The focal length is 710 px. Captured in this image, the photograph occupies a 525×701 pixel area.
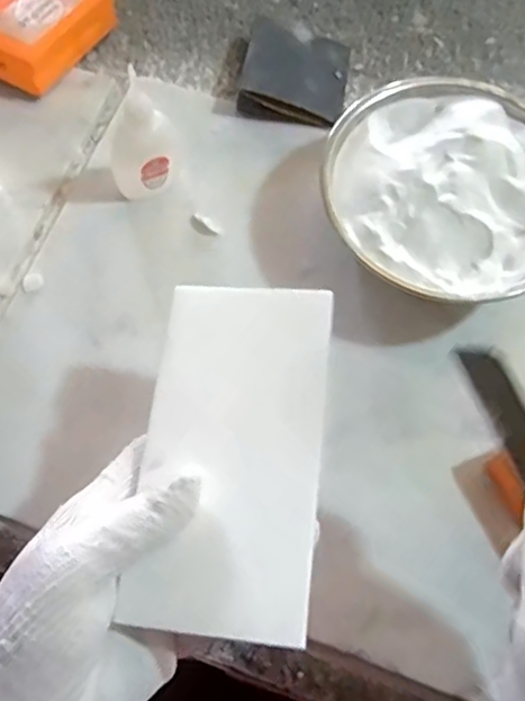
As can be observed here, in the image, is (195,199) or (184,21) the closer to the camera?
(195,199)

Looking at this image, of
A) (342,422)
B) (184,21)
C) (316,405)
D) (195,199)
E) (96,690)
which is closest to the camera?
(96,690)

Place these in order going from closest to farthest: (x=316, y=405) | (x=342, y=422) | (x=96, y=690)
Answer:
1. (x=96, y=690)
2. (x=316, y=405)
3. (x=342, y=422)

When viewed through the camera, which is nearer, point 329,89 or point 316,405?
point 316,405

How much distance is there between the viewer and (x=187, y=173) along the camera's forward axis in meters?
0.462

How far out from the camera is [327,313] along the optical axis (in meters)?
0.325

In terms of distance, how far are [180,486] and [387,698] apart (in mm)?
175

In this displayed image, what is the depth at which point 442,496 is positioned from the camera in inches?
15.48

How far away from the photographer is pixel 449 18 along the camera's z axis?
1.757 feet

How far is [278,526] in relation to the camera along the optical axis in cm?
28.7

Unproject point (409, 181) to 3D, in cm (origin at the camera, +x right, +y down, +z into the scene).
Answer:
(8.3, -9.5, 40.1)

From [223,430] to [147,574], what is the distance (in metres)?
0.066

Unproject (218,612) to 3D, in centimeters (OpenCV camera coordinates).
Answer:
(-1.7, 10.1, 27.5)

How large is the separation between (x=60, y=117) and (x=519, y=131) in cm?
29.9

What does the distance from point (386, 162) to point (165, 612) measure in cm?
27.2

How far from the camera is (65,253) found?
17.16 inches

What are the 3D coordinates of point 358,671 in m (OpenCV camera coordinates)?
(0.047, 0.161, 0.361)

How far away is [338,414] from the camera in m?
0.408

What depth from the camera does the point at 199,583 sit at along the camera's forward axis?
0.280 meters

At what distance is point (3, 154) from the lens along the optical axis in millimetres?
459

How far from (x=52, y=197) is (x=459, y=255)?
0.846 feet

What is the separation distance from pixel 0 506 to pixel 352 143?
292 millimetres

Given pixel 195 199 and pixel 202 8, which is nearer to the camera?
pixel 195 199
